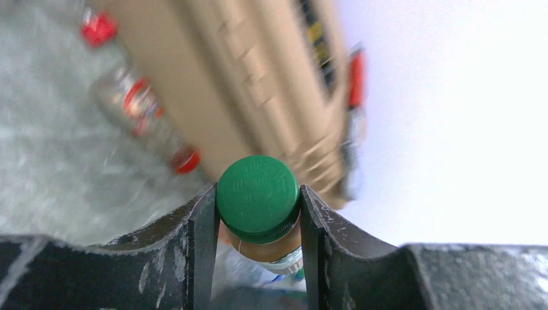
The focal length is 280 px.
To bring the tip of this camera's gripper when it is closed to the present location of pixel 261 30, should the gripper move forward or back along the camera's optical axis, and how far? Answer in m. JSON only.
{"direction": "forward", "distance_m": 0.098}

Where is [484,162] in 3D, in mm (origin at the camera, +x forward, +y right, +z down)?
(516, 395, 10)

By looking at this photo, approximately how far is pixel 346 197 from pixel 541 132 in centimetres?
39.1

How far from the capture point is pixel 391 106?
0.514 meters

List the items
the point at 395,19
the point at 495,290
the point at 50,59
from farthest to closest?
the point at 395,19
the point at 50,59
the point at 495,290

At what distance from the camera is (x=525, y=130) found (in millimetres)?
461

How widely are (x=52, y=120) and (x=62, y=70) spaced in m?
0.054

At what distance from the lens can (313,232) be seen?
0.327 feet

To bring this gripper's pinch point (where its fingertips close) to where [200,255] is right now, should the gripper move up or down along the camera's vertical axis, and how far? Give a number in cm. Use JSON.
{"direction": "down", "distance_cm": 1.8}

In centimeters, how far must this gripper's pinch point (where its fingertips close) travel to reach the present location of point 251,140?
19.1

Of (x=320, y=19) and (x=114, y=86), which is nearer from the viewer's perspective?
(x=114, y=86)

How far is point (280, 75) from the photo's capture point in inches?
10.54

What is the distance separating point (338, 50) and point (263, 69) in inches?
6.47

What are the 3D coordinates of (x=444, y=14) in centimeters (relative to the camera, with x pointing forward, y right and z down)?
(40.5, 25.2, -20.9)

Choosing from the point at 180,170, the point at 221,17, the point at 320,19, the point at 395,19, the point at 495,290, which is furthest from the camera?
the point at 395,19

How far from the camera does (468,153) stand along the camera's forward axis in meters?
0.517

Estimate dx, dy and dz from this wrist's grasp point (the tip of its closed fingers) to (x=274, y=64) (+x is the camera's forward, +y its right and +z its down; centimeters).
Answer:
(11.3, 0.7, -10.4)

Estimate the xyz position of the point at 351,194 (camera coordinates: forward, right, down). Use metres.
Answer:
(0.327, 0.091, 0.044)

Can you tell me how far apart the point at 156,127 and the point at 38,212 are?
136 millimetres

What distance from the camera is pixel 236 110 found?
31.4 cm

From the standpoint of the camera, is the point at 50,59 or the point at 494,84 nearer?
the point at 50,59

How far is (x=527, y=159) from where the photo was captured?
487 millimetres

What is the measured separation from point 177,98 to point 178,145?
0.064 metres

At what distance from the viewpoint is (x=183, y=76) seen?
0.316m

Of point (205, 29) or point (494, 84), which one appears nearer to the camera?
point (205, 29)

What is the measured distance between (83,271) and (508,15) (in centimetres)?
53.6

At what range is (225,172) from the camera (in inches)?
5.42
